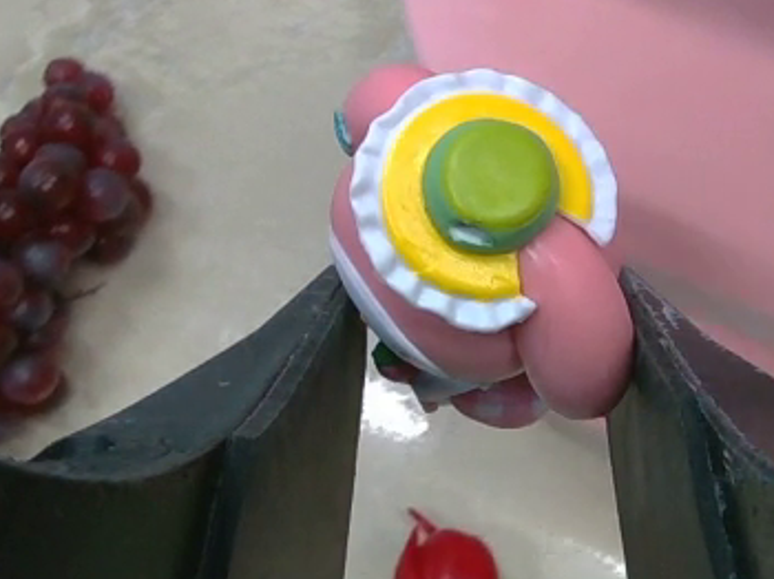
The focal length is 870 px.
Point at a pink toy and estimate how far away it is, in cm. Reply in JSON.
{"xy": [472, 219], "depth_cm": 9.9}
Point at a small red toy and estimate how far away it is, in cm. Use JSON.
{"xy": [447, 575], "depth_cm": 28.2}
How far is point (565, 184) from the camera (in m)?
0.108
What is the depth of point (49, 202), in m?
0.320
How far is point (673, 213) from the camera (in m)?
0.180
